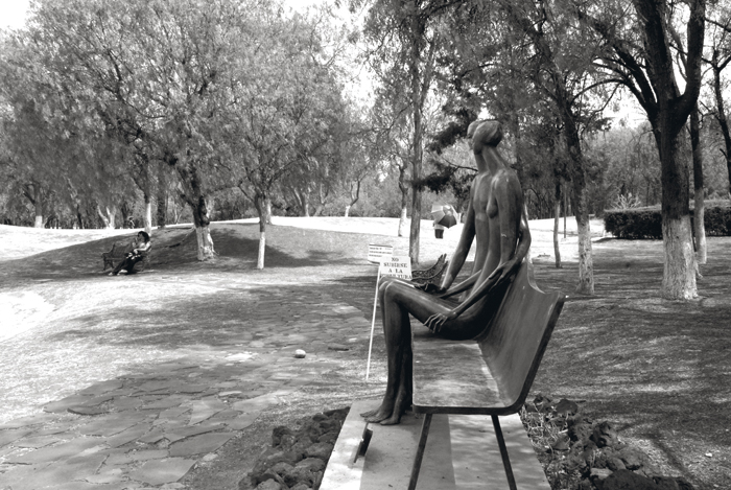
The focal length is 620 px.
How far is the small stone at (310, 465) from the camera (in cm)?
400.0
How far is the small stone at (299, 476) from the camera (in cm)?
378.9
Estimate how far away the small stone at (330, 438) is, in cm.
451.2
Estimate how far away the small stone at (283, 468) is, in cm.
389.6
